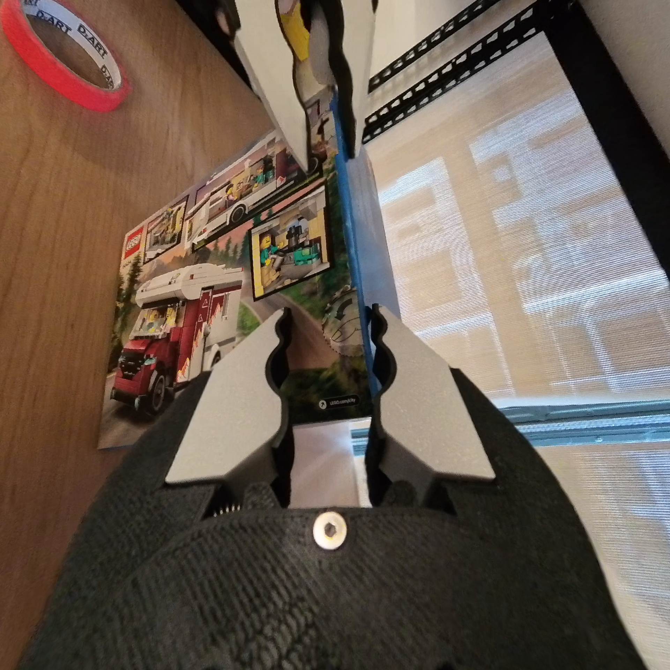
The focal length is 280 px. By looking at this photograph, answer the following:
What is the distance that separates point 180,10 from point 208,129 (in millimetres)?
214

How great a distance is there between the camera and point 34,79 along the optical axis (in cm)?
27.0

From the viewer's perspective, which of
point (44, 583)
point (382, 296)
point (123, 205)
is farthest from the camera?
point (123, 205)

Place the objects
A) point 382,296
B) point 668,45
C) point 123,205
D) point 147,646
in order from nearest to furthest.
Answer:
point 147,646, point 382,296, point 123,205, point 668,45

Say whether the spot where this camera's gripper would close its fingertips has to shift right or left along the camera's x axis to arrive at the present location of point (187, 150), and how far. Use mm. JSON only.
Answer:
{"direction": "left", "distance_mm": 216}

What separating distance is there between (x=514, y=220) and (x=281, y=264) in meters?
0.533

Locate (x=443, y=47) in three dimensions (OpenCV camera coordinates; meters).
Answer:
(0.253, -0.669, 0.655)

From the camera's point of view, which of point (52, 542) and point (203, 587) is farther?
point (52, 542)

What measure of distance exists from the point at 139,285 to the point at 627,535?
0.672 m

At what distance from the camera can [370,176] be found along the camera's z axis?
8.76 inches

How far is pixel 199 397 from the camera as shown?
0.272ft

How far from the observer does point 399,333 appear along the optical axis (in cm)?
11.1

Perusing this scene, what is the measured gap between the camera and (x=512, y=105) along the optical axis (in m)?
0.556

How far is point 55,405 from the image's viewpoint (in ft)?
0.745

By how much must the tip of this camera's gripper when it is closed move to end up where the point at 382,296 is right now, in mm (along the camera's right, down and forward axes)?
(31, -11, 23)

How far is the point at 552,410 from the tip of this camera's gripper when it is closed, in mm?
474

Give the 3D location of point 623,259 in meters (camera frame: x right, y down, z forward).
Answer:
(0.443, -0.116, 0.431)

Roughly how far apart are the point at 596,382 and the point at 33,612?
65.6 centimetres

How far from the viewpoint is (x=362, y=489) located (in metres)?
0.581

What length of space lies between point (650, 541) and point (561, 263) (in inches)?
15.96

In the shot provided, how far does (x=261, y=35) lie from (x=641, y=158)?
23.67 inches

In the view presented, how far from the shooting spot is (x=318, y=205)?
166mm

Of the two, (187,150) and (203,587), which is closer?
(203,587)

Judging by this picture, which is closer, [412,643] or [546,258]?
[412,643]

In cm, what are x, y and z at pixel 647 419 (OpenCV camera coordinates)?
(43.5, 11.8, 39.1)

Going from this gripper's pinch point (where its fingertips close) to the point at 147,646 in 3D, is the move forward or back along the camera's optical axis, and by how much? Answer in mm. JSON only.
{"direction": "back", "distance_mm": 115}

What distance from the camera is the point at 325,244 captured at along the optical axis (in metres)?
0.157
